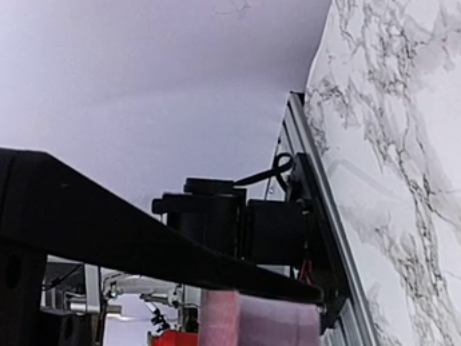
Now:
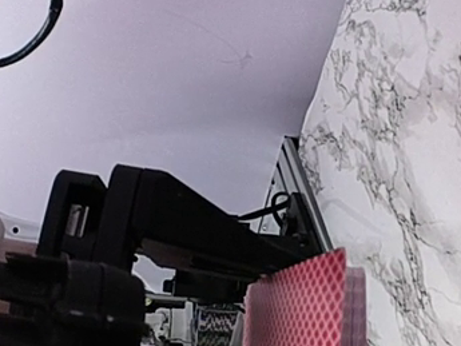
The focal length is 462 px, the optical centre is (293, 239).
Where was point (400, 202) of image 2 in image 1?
[411, 166]
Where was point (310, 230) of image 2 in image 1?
[315, 195]
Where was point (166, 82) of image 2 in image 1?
[158, 38]
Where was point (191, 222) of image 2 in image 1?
[84, 220]
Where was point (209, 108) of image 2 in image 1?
[206, 64]
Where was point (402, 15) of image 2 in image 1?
out of view
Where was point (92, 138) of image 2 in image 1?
[85, 101]
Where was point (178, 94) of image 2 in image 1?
[172, 50]
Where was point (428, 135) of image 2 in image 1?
[443, 86]
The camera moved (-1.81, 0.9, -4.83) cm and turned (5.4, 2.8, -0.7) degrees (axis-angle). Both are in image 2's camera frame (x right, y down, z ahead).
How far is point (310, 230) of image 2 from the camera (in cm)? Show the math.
In image 1: (315, 195)
Lens distortion: small
With the camera's turn undone = (315, 195) rotated by (-5.4, -2.8, 0.7) degrees = (293, 239)
Shift in x = 293 − 310 = -17 px
Pixels from centre = 293 − 293 = 0 px
Depth = (focal length × move right − pixels from centre × move ahead) ÷ shift = (462 × (-1.81) − 0 × (-4.83)) ÷ (-17) = (-836.22 − 0) ÷ (-17) = -836.22 ÷ (-17) = 49.2 cm
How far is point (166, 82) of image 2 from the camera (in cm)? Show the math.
In image 1: (158, 38)
Lens distortion: too large to triangulate
Depth by eye ≈ 56.9 cm
